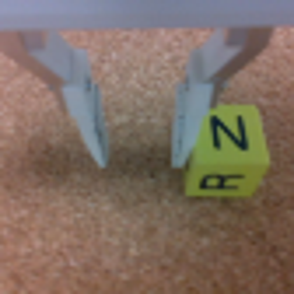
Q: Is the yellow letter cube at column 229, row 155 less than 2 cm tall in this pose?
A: No.
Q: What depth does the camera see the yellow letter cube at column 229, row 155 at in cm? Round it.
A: Approx. 16 cm.
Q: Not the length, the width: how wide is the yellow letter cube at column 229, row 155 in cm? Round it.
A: Approx. 3 cm.
